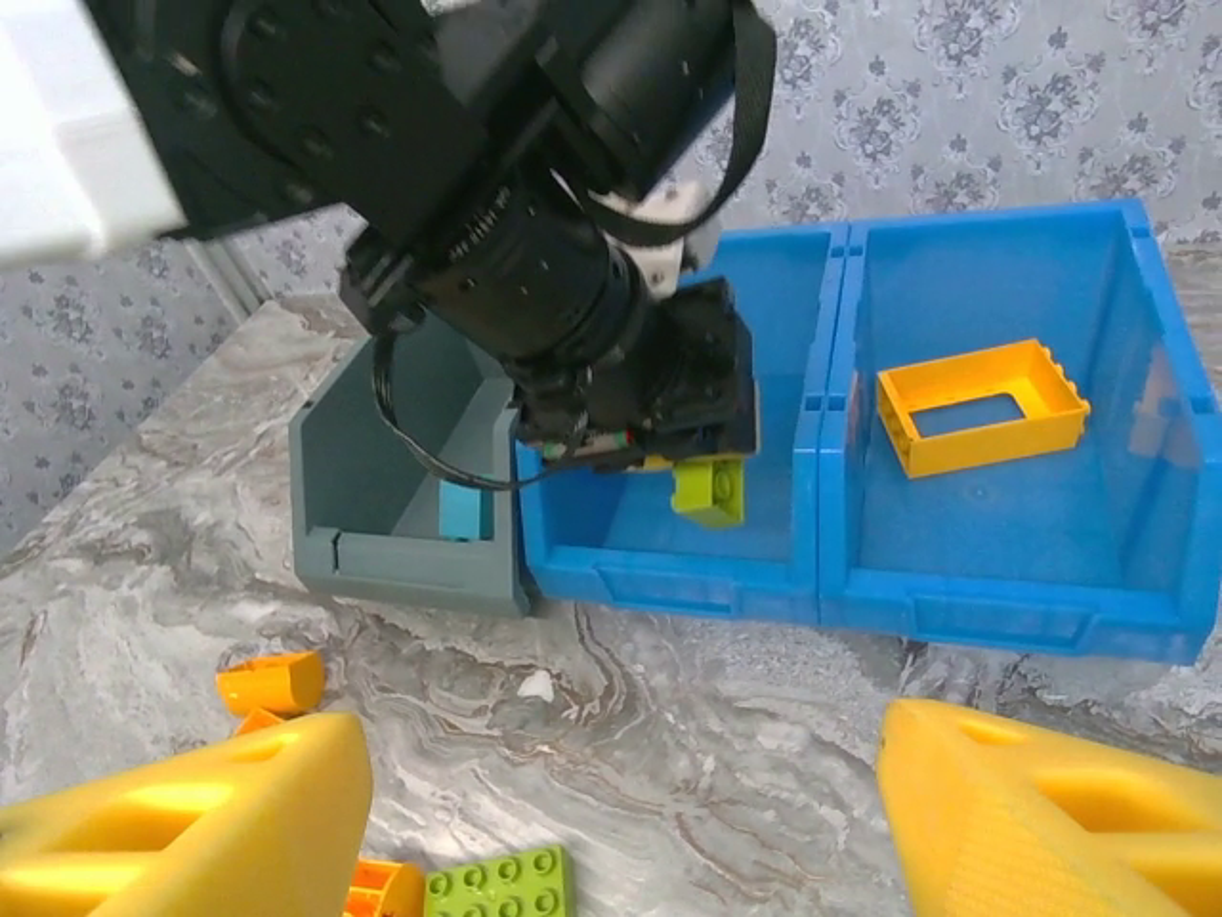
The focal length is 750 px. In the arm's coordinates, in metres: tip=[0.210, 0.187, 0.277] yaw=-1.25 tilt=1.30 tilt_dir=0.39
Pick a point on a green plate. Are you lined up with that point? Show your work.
Green plate: pixel (501, 887)
Going straight down, the gripper lands: below the picture
Offset right in the picture: about -0.119 m
Offset up in the picture: about 0.072 m
Picture right, in the arm's axes = (cos(yaw), sin(yaw)) = (cos(-1.25), sin(-1.25)) = (0.315, -0.949)
Picture up, in the arm's axes = (-sin(yaw), cos(yaw)) = (0.949, 0.315)
Move = offset right * picture right + offset up * picture up = -0.119 * (0.315, -0.949) + 0.072 * (0.949, 0.315) = (0.031, 0.136) m
New position = tip + move = (0.210, 0.187) + (0.031, 0.136) = (0.241, 0.323) m
Distance to move = sqrt(0.031^2 + 0.136^2) = 0.139 m
Lined up (within 0.02 m)? 0.139 >= 0.02, so no
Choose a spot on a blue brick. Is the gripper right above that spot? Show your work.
Blue brick: pixel (464, 509)
Going straight down, the gripper lands: below the picture
Offset right in the picture: about -0.160 m
Offset up in the picture: about 0.296 m
Picture right, in the arm's axes = (cos(yaw), sin(yaw)) = (cos(-1.25), sin(-1.25)) = (0.315, -0.949)
Picture up, in the arm's axes = (-sin(yaw), cos(yaw)) = (0.949, 0.315)
Move = offset right * picture right + offset up * picture up = -0.160 * (0.315, -0.949) + 0.296 * (0.949, 0.315) = (0.231, 0.245) m
New position = tip + move = (0.210, 0.187) + (0.231, 0.245) = (0.441, 0.432) m
Distance to move = sqrt(0.231^2 + 0.245^2) = 0.337 m
Lined up (within 0.02 m)? 0.337 >= 0.02, so no
